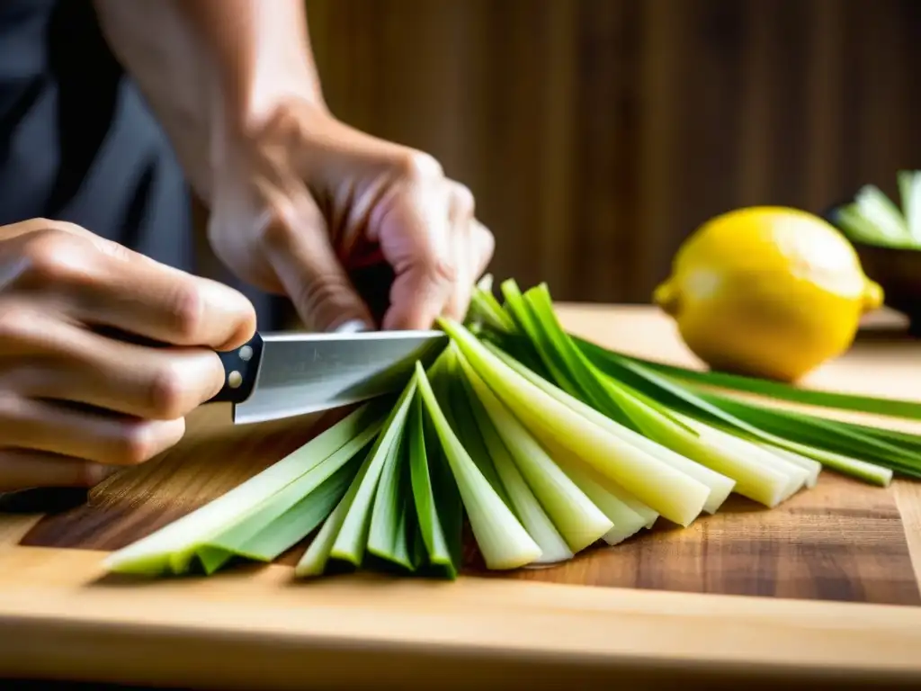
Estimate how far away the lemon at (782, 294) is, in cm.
54.0
